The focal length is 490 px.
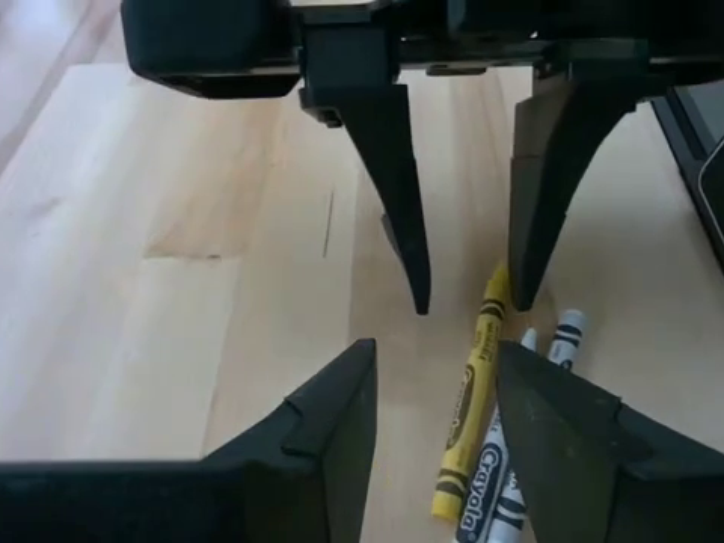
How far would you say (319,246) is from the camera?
201mm

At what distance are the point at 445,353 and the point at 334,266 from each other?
5.7 cm

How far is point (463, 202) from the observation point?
0.672ft

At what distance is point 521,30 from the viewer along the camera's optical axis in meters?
0.130

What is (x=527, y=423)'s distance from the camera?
0.277 ft

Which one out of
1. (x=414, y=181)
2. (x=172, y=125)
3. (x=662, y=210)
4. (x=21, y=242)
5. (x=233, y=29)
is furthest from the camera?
(x=172, y=125)

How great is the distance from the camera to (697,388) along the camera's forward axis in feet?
0.493

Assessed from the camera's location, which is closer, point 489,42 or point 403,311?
point 489,42

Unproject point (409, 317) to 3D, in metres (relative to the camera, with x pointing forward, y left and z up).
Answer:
(0.178, -0.018, -0.017)

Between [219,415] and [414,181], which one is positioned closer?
[414,181]

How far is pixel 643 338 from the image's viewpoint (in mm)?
162

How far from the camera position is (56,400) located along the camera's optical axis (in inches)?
6.93

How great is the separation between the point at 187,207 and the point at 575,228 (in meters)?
0.166

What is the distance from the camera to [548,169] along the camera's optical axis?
0.141m

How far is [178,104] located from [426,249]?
0.181 meters

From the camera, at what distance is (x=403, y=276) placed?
0.617 ft

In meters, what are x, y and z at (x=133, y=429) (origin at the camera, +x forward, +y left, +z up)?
(0.167, 0.076, -0.053)

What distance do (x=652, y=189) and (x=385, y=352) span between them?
0.435 feet

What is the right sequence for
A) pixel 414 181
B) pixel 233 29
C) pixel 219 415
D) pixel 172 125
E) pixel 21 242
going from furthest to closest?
pixel 172 125 > pixel 21 242 > pixel 219 415 > pixel 414 181 > pixel 233 29

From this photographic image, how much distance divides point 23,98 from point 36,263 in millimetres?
127

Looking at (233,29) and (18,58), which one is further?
(18,58)

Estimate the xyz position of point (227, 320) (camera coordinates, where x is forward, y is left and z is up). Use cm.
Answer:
(18.6, 5.0, -1.8)

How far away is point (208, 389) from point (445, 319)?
0.086 metres
